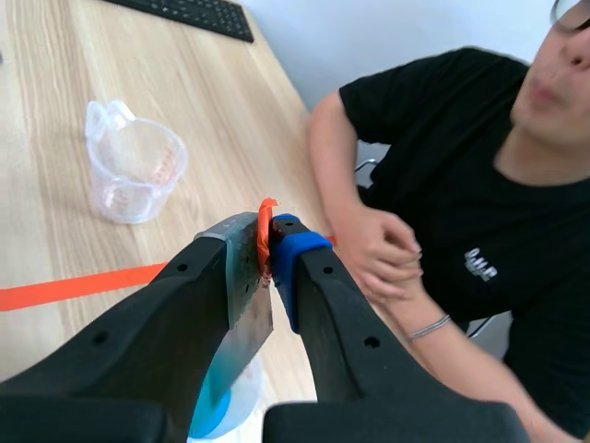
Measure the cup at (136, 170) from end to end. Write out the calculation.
Physical size ~ 11.2 cm
Edge pixels: (134, 116), (139, 222)
Size in the image = sqrt((139 - 134)**2 + (222 - 116)**2) = 106 px
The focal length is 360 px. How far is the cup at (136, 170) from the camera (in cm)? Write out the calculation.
Distance from the camera = focal length * physical size / size in the image = 360 * 11.2 / 106 = 38.0 cm
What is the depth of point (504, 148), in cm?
51.6
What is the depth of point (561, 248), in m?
0.49
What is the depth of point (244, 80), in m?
0.68
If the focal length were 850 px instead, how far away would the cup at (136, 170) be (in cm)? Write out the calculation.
Distance from the camera = focal length * physical size / size in the image = 850 * 11.2 / 106 = 89.8 cm
